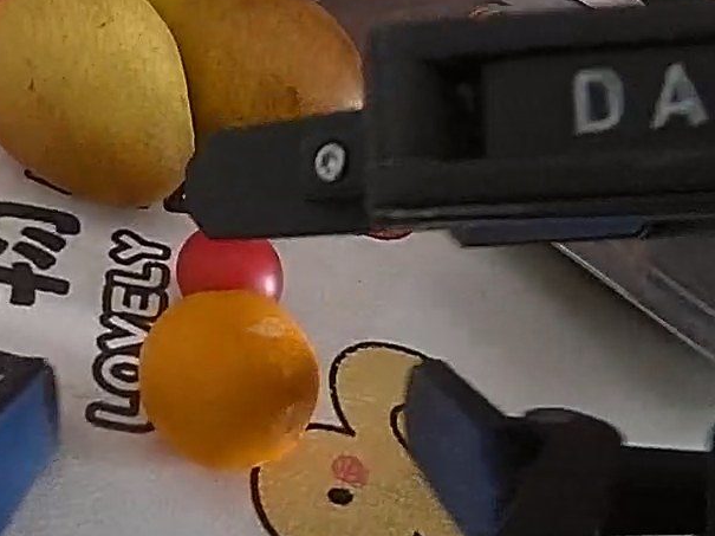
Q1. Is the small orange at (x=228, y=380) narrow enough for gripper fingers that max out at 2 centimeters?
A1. No.

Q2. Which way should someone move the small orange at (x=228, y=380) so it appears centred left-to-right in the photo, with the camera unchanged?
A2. right

